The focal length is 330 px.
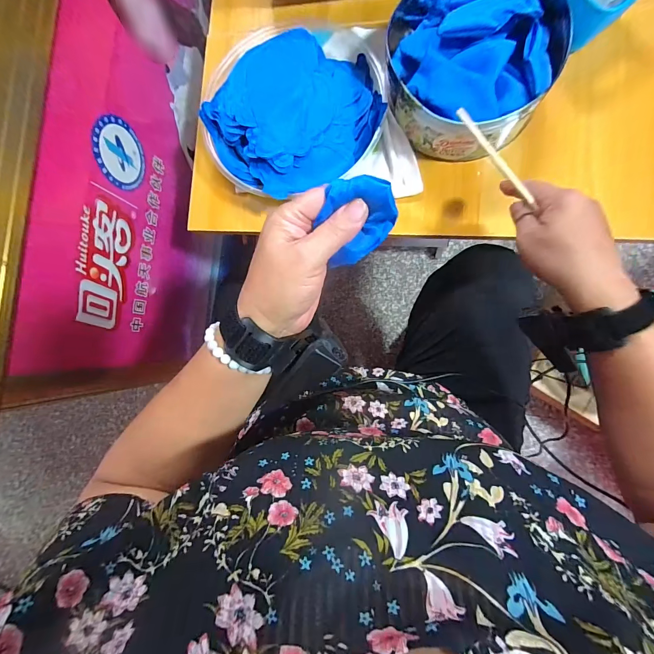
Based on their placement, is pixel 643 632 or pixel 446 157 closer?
pixel 643 632

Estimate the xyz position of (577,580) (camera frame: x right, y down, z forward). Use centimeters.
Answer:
(12.5, 12.6, 16.3)

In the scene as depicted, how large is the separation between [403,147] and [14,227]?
16.98 inches

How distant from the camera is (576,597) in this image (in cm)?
15.8

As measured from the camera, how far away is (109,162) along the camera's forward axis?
1.414 ft

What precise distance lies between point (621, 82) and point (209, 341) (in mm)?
552

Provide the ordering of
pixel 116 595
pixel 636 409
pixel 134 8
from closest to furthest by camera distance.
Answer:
1. pixel 116 595
2. pixel 636 409
3. pixel 134 8

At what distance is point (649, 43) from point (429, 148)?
28.0 centimetres

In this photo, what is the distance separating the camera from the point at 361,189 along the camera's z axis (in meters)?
0.229

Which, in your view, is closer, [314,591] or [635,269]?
[314,591]

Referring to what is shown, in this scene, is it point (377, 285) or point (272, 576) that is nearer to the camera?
point (272, 576)

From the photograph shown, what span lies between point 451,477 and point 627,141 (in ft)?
1.472

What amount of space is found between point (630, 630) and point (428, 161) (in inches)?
17.25

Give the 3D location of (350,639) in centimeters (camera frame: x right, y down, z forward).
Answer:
(1.0, 14.1, 14.8)

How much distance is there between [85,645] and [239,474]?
0.098 m

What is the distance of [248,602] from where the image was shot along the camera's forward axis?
6.02 inches

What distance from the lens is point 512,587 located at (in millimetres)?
163

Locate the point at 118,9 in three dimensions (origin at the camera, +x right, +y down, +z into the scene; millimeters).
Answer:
(-267, -406, 420)

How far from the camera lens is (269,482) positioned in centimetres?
20.6

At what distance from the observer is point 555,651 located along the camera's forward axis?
13.5cm

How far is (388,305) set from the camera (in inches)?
35.50

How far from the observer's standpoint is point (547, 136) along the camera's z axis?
40.8 cm

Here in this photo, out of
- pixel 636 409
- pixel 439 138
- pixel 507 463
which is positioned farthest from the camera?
pixel 439 138
